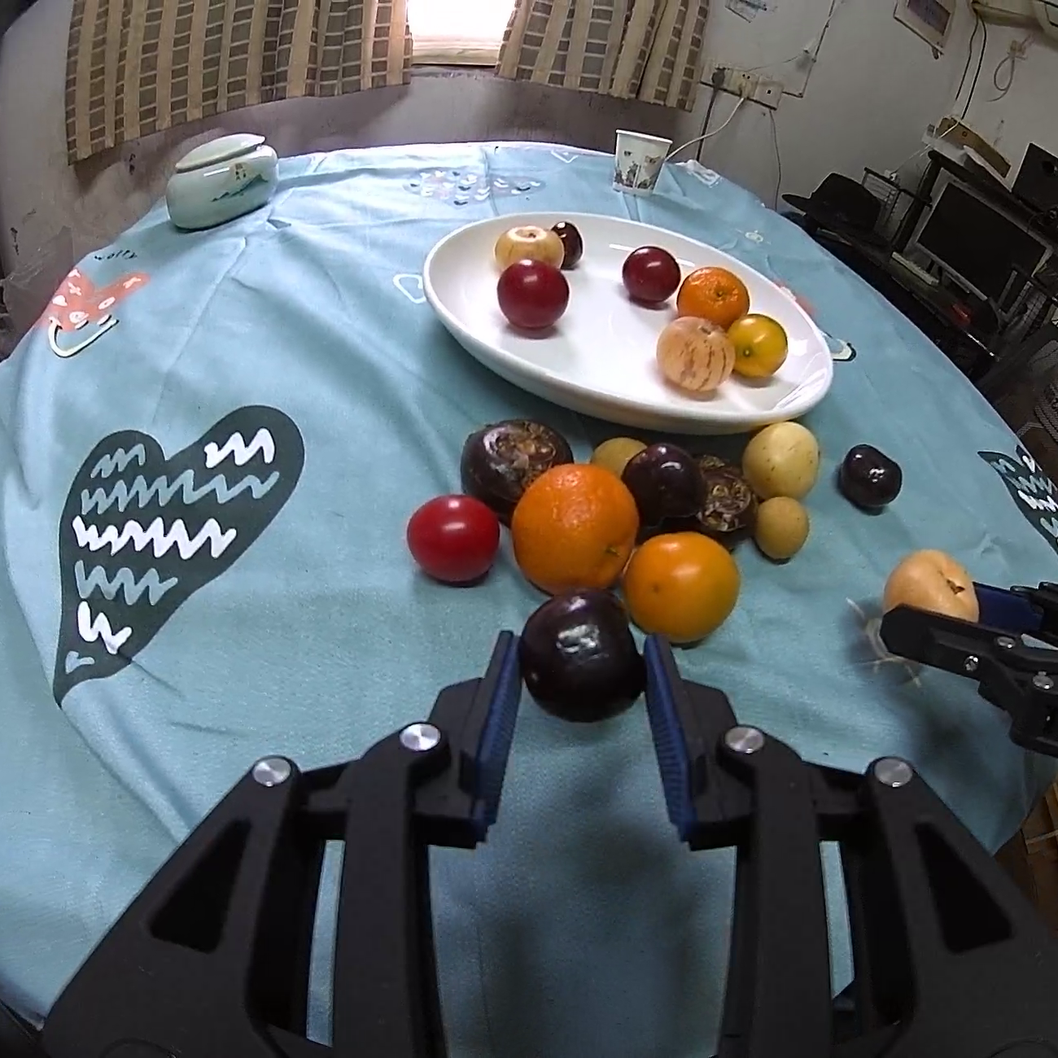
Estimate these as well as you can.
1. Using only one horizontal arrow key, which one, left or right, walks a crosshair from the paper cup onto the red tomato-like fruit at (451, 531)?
left
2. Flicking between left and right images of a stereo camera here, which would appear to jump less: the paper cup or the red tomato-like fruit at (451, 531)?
the paper cup
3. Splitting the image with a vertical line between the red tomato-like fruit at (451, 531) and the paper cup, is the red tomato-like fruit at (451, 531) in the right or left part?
left
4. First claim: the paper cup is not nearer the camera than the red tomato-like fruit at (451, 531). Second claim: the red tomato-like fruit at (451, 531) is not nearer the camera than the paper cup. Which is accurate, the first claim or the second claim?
the first claim
